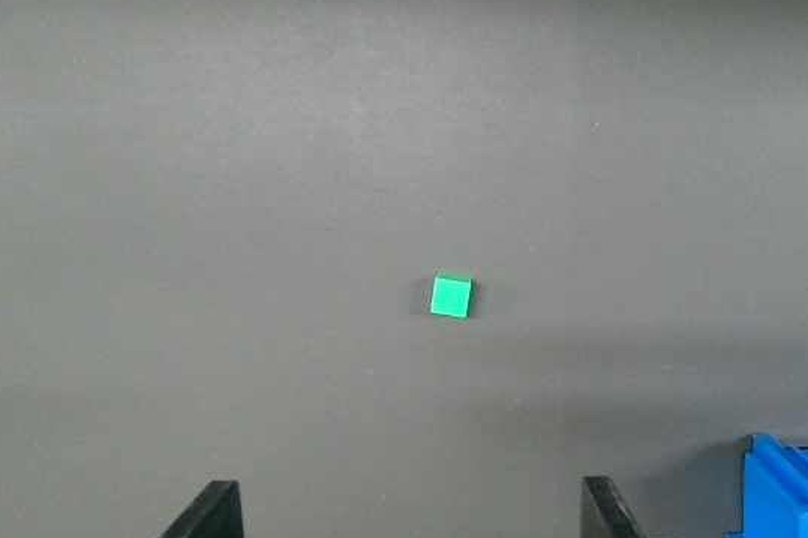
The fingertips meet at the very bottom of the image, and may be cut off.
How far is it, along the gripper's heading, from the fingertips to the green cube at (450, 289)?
41 cm forward.
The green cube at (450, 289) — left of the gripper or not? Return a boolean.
false
